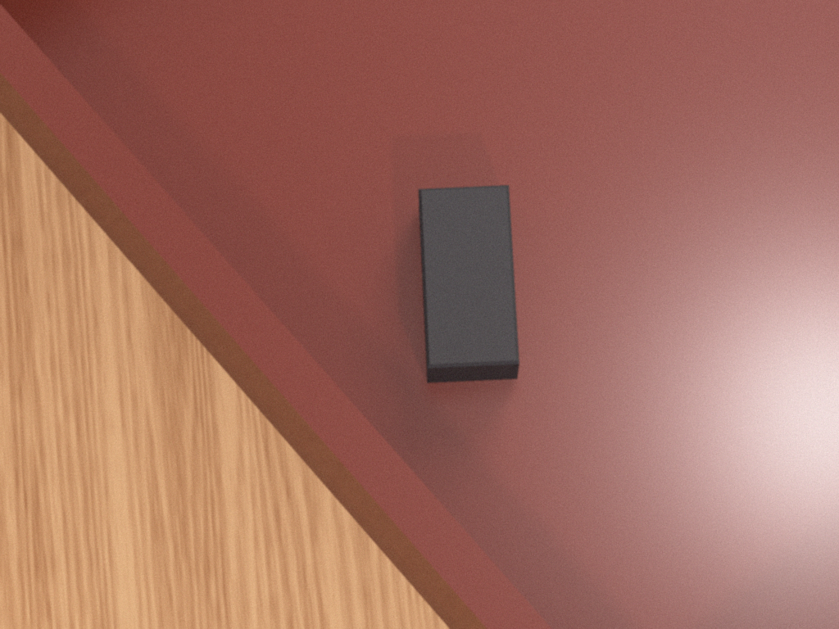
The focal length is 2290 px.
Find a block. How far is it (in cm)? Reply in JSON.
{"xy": [468, 284], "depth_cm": 68.4}
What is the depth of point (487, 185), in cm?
71.4
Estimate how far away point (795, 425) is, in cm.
69.2
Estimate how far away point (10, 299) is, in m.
0.708
